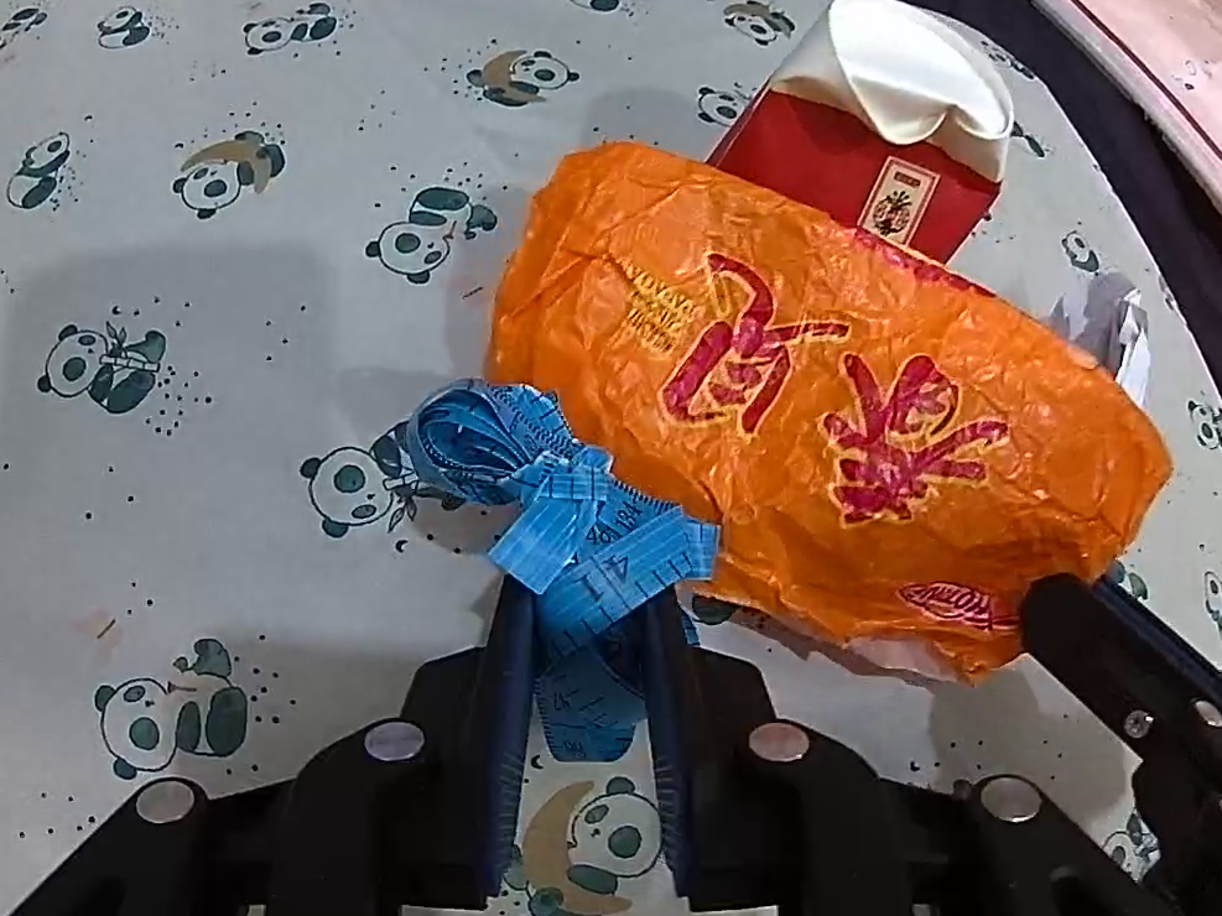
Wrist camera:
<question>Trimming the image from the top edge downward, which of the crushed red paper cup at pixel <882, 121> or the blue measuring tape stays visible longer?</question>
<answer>the blue measuring tape</answer>
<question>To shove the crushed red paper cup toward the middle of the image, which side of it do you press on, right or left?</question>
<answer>right</answer>
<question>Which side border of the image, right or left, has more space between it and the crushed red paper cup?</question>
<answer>left</answer>
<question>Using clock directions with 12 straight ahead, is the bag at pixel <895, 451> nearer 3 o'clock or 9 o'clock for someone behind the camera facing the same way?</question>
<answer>3 o'clock</answer>
